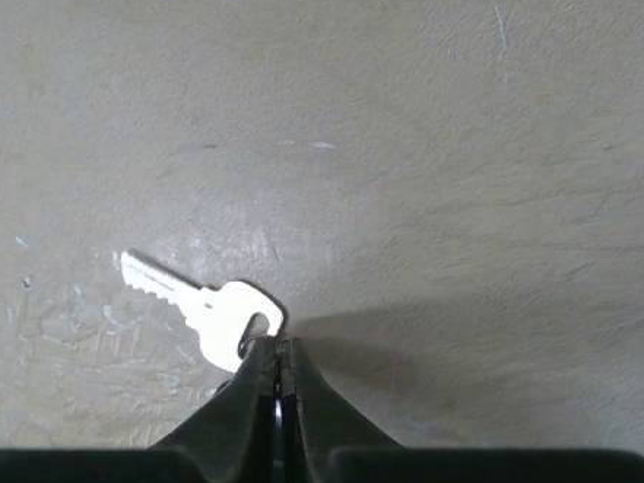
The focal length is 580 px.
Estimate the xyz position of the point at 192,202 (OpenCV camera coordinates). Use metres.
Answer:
(-0.036, -0.011, 0.157)

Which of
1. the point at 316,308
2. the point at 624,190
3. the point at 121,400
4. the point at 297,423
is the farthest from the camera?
the point at 121,400

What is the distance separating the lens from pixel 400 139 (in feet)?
0.456

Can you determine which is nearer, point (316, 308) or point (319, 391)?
point (319, 391)

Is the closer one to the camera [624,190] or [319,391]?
[319,391]

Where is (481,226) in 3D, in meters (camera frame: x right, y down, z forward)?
(0.037, -0.003, 0.136)

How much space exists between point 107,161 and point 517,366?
0.405 feet

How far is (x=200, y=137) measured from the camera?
0.154m

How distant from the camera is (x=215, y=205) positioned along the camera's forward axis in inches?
6.11

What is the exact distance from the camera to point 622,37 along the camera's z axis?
0.124 metres

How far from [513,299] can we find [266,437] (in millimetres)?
77

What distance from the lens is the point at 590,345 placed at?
132 millimetres

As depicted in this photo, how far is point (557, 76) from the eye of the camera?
0.128m

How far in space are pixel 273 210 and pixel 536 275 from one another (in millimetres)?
66

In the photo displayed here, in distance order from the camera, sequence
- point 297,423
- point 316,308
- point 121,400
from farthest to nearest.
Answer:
point 121,400 > point 316,308 > point 297,423

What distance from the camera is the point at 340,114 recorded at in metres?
0.143

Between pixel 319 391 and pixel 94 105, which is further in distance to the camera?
pixel 94 105

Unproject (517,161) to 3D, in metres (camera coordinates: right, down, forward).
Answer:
(0.043, -0.018, 0.132)

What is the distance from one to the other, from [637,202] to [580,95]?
0.084 feet

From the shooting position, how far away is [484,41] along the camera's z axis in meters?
0.132

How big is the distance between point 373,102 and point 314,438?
0.282 feet

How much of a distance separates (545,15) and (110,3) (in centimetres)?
11.0

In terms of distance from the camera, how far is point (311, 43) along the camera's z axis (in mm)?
143
